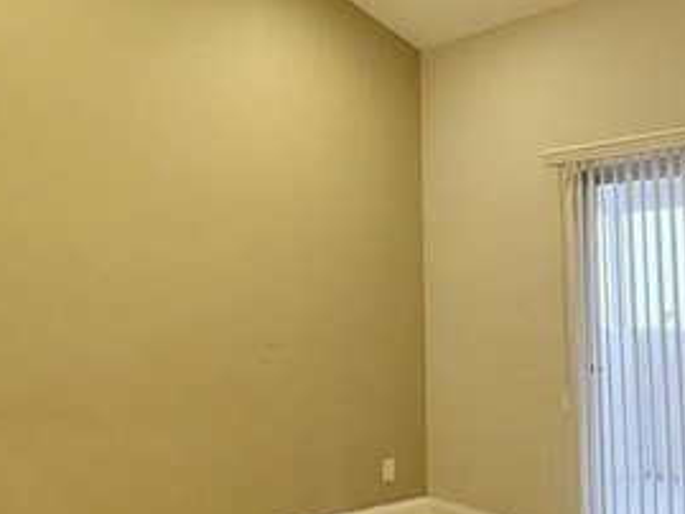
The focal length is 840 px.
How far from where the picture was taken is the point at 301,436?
4.93 metres

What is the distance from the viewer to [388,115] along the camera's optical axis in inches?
211

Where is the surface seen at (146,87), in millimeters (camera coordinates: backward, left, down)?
(-4435, 1013, -895)

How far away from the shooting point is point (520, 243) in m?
4.76

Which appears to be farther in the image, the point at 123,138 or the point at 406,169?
the point at 406,169

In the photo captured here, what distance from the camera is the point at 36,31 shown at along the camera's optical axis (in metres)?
4.12

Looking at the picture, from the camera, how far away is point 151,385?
444cm

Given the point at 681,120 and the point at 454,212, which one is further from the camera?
the point at 454,212

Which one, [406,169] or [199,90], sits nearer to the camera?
[199,90]

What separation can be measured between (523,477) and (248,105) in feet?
8.62

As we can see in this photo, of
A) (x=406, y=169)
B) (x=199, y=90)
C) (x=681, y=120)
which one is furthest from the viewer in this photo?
(x=406, y=169)

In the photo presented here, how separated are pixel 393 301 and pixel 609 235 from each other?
159 centimetres

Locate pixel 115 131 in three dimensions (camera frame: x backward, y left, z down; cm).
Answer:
(-433, 114, -65)

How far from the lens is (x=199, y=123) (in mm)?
4604

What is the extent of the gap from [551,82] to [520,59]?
11.5 inches

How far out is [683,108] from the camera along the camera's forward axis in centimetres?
390

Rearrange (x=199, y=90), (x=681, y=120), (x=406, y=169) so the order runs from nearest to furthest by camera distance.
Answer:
(x=681, y=120)
(x=199, y=90)
(x=406, y=169)

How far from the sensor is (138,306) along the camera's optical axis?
4393 mm

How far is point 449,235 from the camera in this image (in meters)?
5.29

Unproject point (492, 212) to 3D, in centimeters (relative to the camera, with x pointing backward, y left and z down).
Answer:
(-497, -91, -27)

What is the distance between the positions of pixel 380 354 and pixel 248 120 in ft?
5.44

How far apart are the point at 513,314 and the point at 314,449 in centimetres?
139

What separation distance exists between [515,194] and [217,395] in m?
2.01
